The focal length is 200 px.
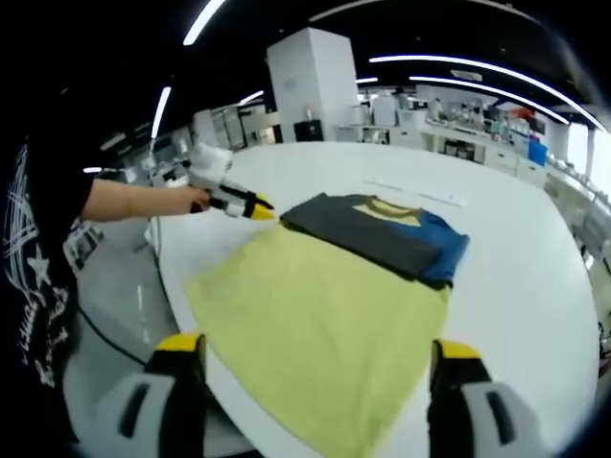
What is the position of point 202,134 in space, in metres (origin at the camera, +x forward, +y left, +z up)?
(4.695, 2.867, 2.666)

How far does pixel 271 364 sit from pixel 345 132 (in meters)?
3.127

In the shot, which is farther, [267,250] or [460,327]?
[267,250]

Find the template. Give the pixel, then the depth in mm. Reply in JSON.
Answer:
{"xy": [440, 197], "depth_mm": 432}

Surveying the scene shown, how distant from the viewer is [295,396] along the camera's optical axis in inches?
5.77

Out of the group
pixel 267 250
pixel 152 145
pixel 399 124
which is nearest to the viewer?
pixel 267 250

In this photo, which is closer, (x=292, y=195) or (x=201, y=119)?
(x=292, y=195)

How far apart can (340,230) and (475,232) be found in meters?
0.276

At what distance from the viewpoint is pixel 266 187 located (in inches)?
26.05

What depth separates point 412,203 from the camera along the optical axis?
426 mm

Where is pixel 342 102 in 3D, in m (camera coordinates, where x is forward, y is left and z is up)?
(2.822, -0.585, 2.101)

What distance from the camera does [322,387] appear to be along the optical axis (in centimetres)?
15.0

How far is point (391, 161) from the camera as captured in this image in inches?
28.43

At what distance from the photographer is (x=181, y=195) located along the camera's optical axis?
1.009ft

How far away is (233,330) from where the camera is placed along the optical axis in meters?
0.226

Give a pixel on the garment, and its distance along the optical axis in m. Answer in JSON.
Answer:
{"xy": [373, 233], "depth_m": 0.338}

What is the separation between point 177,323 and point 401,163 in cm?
82.8

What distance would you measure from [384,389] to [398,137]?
2.558 meters

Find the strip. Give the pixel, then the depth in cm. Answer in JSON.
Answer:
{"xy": [416, 193], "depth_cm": 46.6}

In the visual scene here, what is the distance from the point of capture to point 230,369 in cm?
18.1
